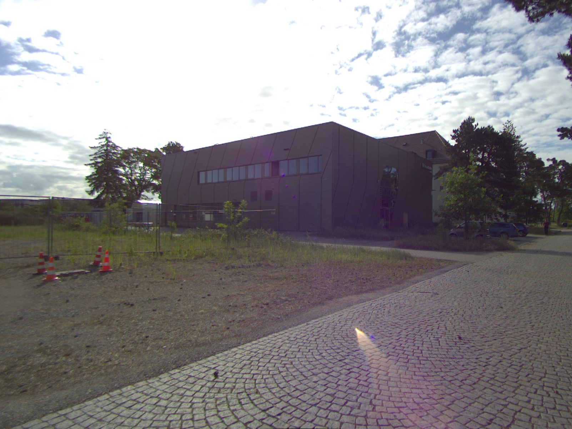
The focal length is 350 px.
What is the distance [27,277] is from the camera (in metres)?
8.14

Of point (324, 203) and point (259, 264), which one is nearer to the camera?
point (259, 264)

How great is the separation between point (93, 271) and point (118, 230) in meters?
22.1

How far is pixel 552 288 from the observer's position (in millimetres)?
7162

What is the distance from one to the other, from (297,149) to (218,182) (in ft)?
41.8

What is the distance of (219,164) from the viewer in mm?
43346

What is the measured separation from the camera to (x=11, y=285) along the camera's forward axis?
7.34 metres

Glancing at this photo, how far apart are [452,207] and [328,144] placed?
545 inches

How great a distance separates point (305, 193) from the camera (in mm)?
34288

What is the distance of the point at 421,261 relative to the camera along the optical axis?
11840mm

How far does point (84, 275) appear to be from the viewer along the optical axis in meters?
8.37

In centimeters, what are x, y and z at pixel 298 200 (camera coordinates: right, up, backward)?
(126, 131, -3502)

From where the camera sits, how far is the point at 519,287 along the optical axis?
7.37 metres

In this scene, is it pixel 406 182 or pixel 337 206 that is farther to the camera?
pixel 406 182

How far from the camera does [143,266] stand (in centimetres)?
971

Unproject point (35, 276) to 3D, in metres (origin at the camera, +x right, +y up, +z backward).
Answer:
(-5.55, -1.33, -8.12)

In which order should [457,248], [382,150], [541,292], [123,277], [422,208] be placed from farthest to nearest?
1. [422,208]
2. [382,150]
3. [457,248]
4. [123,277]
5. [541,292]

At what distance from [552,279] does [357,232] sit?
17.5m

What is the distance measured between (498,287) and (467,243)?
12.5 metres

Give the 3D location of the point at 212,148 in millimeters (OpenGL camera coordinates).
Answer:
(-8995, 7885, -44075)

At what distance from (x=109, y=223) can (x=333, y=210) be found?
65.5 feet

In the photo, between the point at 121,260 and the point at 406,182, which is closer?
the point at 121,260

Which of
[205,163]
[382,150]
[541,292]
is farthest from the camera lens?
[205,163]
